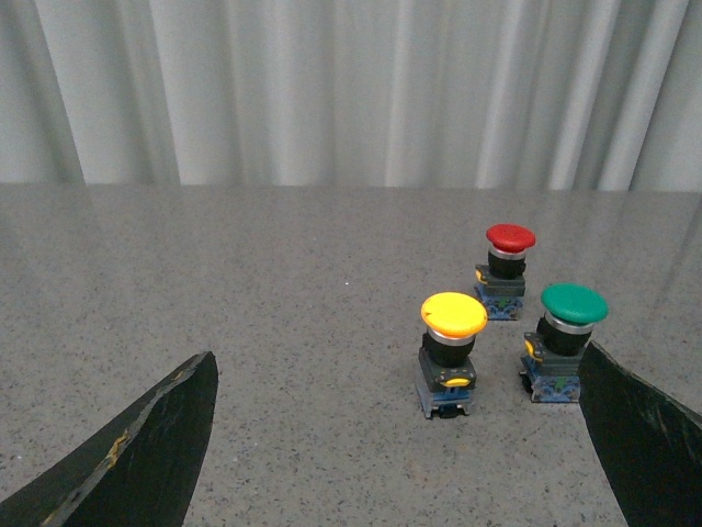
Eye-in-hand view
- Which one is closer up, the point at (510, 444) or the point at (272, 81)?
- The point at (510, 444).
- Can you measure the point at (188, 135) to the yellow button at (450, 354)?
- 546mm.
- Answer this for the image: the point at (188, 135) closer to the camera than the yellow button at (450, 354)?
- No.
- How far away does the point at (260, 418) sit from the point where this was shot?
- 281mm.
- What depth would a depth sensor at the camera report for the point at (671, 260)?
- 478mm.
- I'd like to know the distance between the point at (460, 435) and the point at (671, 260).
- 370mm.
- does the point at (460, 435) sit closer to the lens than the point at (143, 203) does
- Yes.
